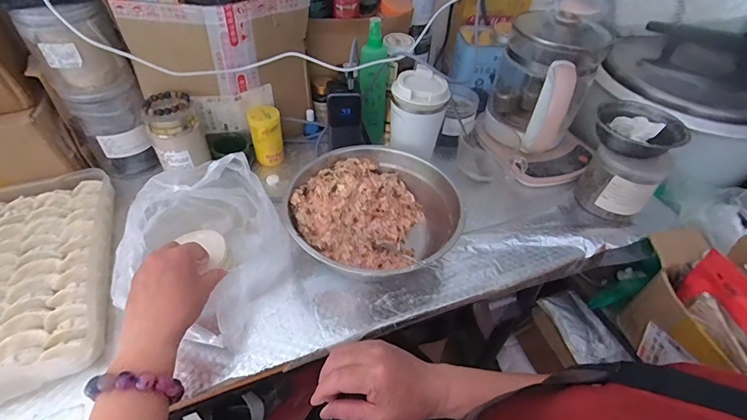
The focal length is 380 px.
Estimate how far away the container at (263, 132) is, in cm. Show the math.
Endpoints: (260, 105), (274, 166)
Physical span ≈ 10.4 cm
Span in the image = sqrt((274 - 260)^2 + (166 - 105)^2) = 63 px
Depth = focal length * physical span / span in the image = 380 * 10.4 / 63 = 62.7 cm
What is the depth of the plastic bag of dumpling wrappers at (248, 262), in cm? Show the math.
Endpoints: (231, 154), (231, 350)
Physical span ≈ 23.3 cm
Span in the image = 350 - 154 = 196 px
Depth = focal length * physical span / span in the image = 380 * 23.3 / 196 = 45.2 cm
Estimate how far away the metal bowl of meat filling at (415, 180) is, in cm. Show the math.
Endpoints: (280, 212), (464, 212)
Physical span ≈ 25.2 cm
Span in the image = 464 - 280 = 184 px
Depth = focal length * physical span / span in the image = 380 * 25.2 / 184 = 52.0 cm
